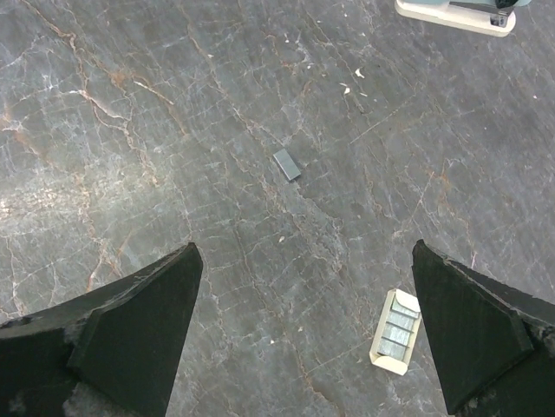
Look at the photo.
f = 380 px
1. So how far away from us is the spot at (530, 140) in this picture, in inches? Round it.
16
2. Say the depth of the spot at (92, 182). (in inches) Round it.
11
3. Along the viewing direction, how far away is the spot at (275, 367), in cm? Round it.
29
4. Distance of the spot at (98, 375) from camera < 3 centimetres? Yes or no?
no
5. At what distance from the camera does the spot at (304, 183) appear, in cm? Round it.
32
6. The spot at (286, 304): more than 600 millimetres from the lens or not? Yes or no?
no
